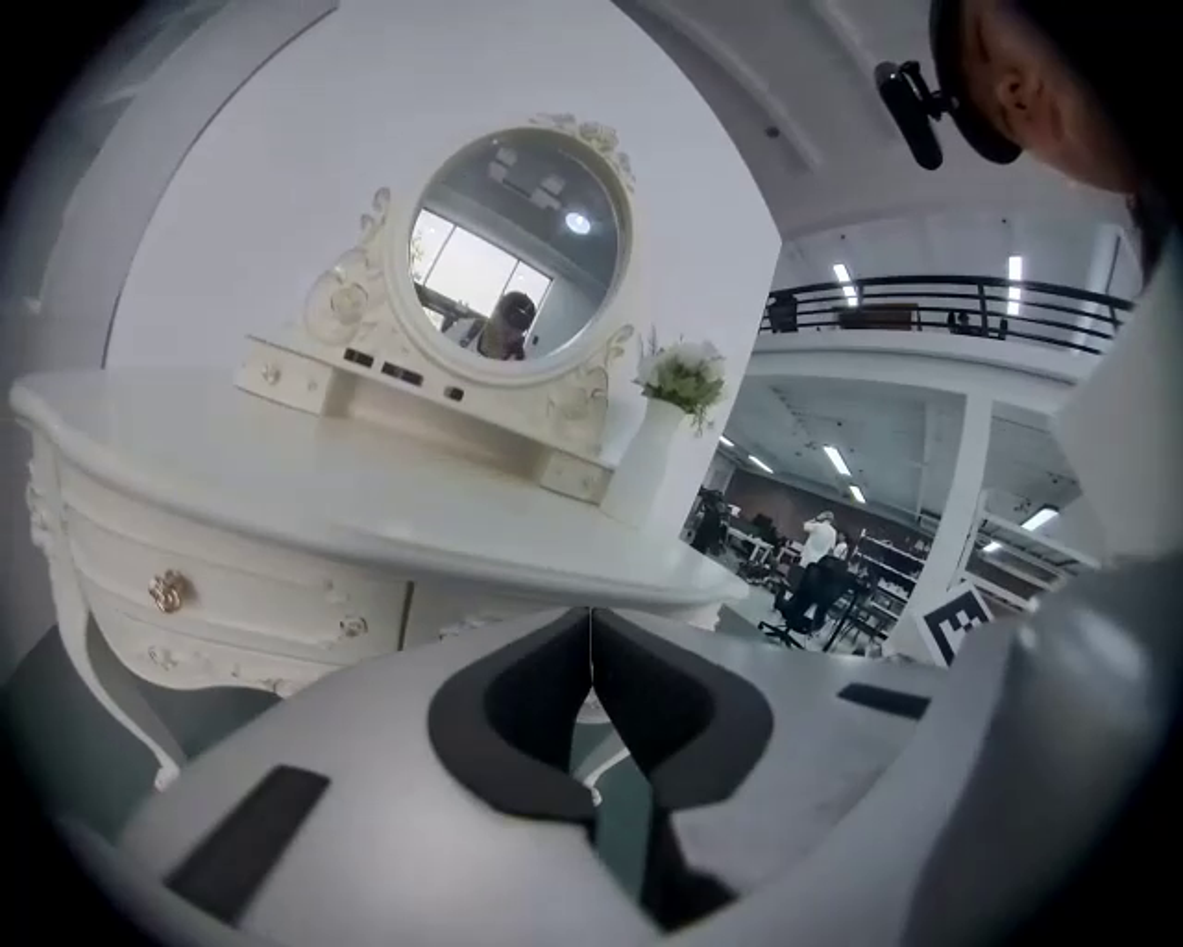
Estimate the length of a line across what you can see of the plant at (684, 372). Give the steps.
Physical size ≈ 12.2 cm
Endpoints: (664, 400), (705, 343)
Apparent size = sqrt((705 - 664)^2 + (400 - 343)^2) = 70 px
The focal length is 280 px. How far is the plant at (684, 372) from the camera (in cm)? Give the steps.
Distance = focal length * physical size / apparent size = 280 * 12.2 / 70 = 48.8 cm
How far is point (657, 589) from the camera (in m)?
0.28
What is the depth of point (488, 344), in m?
0.53
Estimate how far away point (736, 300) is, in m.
0.81
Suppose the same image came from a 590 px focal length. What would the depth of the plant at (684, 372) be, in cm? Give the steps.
Distance = focal length * physical size / apparent size = 590 * 12.2 / 70 = 102.8 cm
